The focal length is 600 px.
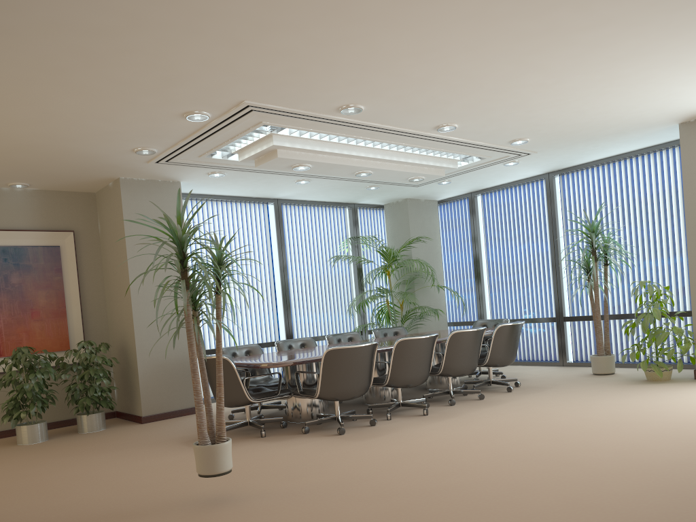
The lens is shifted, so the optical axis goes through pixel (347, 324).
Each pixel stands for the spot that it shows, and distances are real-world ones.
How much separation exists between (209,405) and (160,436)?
9.14ft

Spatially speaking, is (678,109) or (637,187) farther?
(637,187)

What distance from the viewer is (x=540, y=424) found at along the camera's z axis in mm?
5462

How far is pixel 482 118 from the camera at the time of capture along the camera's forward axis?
6.20m

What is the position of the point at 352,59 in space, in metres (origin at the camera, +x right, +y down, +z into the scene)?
(0.03, -1.97, 4.44)

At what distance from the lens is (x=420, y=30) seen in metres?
4.07

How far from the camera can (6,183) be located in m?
7.15

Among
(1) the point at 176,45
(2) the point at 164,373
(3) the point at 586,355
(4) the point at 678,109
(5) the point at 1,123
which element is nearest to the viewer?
(1) the point at 176,45

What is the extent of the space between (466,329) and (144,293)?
3.97 metres

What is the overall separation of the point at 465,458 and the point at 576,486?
99 centimetres

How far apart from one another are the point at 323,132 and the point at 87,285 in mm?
3935

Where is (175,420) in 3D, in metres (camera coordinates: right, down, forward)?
(-2.15, 1.19, 7.46)

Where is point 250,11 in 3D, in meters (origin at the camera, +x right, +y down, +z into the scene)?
(-0.59, -1.89, 3.61)

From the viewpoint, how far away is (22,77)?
14.0 ft

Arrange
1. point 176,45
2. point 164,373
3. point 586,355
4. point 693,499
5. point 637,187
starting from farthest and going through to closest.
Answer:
point 586,355
point 637,187
point 164,373
point 176,45
point 693,499

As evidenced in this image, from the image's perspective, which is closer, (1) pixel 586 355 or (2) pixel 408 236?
(1) pixel 586 355

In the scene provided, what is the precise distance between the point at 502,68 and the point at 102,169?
180 inches

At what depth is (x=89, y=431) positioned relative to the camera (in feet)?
23.3

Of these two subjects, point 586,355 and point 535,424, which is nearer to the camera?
point 535,424

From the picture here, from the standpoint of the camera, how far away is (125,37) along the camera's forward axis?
3808 millimetres

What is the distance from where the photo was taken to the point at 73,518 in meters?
3.88

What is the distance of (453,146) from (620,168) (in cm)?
305

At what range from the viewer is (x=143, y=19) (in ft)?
11.8
